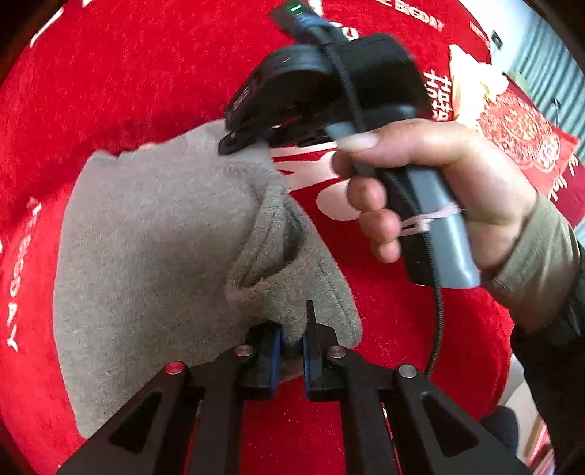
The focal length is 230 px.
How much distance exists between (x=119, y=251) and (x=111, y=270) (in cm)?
1.4

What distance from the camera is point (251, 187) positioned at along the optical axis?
142mm

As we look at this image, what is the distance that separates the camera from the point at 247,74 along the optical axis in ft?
0.759

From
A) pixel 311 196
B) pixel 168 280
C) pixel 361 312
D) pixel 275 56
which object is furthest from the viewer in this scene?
pixel 311 196

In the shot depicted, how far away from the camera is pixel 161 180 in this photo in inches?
6.45

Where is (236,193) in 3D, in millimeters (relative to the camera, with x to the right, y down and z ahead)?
(-38, -37, 141)

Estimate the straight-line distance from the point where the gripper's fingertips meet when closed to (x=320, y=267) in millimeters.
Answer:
29

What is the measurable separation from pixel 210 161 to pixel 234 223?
81mm

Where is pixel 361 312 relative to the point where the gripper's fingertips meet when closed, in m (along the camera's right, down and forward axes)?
(0.051, 0.013, 0.032)

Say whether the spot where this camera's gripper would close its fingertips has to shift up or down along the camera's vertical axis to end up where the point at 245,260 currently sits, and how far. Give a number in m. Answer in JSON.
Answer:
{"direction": "up", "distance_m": 0.029}

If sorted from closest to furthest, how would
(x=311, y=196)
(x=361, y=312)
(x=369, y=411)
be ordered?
(x=369, y=411), (x=361, y=312), (x=311, y=196)

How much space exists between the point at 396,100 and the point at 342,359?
0.108 meters

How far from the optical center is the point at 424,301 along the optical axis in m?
0.176

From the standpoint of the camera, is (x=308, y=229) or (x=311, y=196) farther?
(x=311, y=196)

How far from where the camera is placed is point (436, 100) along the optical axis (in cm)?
39.9

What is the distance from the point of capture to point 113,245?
0.395 ft

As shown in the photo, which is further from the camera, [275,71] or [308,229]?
[308,229]

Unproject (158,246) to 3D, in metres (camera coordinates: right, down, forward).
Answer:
(-0.084, -0.002, 0.122)

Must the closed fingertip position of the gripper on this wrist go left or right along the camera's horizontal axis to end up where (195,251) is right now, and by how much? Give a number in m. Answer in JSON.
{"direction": "left", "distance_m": 0.057}

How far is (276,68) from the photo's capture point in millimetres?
78

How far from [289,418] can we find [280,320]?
80 millimetres

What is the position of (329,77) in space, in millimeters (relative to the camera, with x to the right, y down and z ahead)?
(16, -76, 78)

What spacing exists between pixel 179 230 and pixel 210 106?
8.73 inches

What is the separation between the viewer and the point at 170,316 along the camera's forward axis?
105mm

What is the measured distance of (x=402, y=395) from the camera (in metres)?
0.054

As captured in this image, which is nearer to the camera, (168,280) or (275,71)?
(275,71)

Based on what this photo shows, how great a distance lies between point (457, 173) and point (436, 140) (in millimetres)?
20
